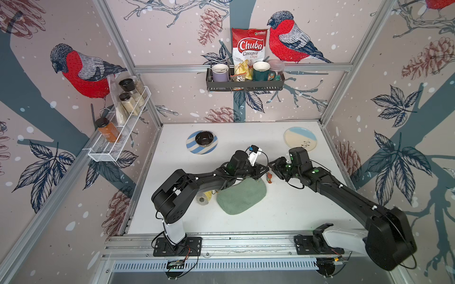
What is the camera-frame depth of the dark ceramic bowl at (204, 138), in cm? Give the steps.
Real span ~ 11.6 cm
Edge pixels: (195, 138), (213, 138)
Apparent span = 213 - 195 = 18 px
Focal length ~ 170 px
Depth = focal length * real span / apparent span = 170 * 11.6 / 18 = 109.6 cm
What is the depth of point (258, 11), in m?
0.783
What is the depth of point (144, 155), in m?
1.119
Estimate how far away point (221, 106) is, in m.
1.203
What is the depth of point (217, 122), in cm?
126.7
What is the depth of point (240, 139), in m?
1.127
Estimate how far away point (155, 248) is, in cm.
73.6
